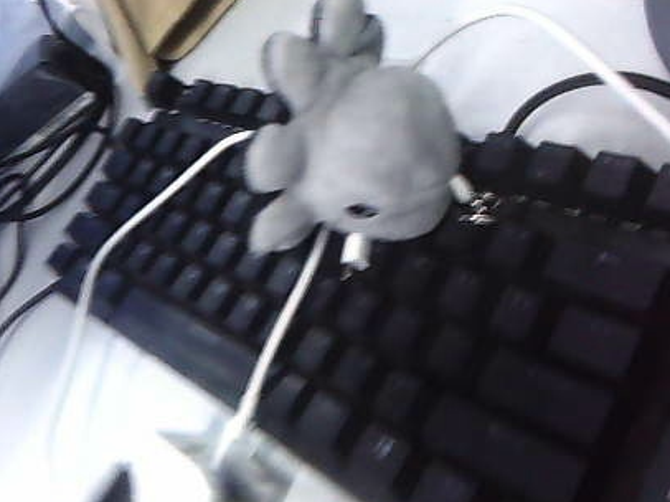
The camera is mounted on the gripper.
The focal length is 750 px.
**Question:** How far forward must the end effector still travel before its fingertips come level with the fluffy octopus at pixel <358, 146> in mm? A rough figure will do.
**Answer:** 132 mm

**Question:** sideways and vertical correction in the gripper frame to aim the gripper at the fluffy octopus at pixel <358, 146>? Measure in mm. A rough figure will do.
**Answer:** right by 40 mm, down by 27 mm

